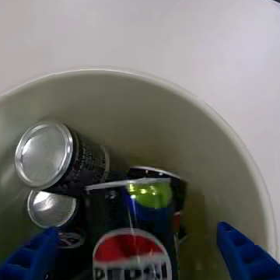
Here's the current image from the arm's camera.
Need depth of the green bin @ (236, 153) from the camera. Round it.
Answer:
Estimated at 0.19 m.
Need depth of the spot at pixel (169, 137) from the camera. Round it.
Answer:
Estimated at 0.24 m.
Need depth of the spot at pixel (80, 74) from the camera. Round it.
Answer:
Estimated at 0.21 m.
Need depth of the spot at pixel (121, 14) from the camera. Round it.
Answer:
Estimated at 0.52 m.
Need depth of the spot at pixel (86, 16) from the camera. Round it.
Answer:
Estimated at 0.52 m.
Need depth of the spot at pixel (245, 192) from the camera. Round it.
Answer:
Estimated at 0.19 m.
